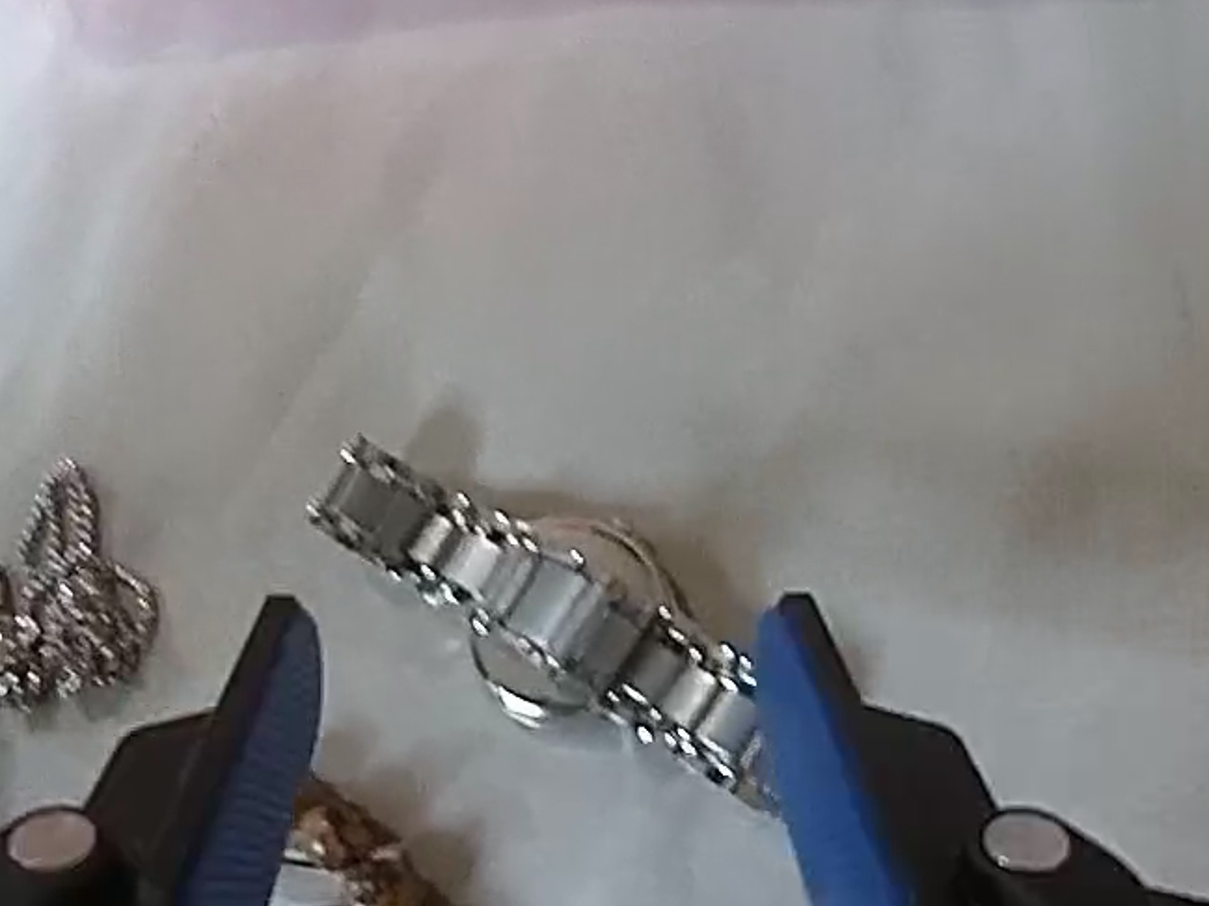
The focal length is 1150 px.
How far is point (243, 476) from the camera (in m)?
0.195
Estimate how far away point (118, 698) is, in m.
0.187
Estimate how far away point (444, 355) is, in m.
0.189
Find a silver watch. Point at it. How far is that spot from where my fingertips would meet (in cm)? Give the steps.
Where the fingertips would meet: at (546, 665), depth ≈ 12.9 cm
Silver watch: at (580, 627), depth ≈ 14.9 cm
Ahead = object depth - fingertip depth = 14.9 - 12.9 = 2.0 cm
Right of the fingertips ≈ 0.5 cm
Down from the fingertips ≈ 0.0 cm
Distance = √(ahead² + right² + down²) = √(2.0² + 0.5² + 0.0²) = 2.1 cm
